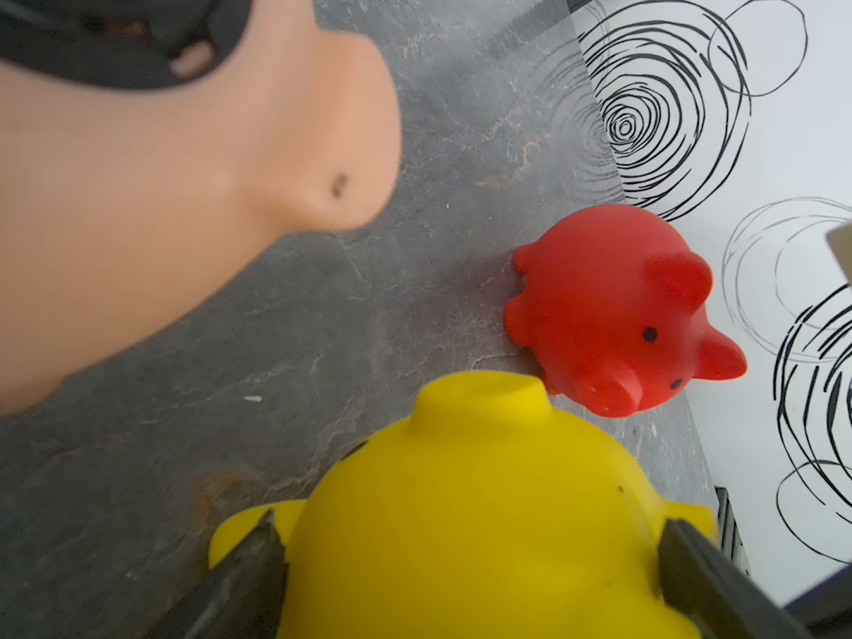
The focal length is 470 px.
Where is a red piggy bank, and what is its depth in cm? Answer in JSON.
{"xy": [607, 309], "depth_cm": 23.6}
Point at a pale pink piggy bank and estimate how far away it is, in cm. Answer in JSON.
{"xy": [51, 221], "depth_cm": 3.9}
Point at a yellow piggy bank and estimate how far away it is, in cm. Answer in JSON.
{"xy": [484, 447], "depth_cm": 9.5}
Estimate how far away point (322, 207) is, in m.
0.06
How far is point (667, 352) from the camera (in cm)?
23.5
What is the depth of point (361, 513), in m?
0.09
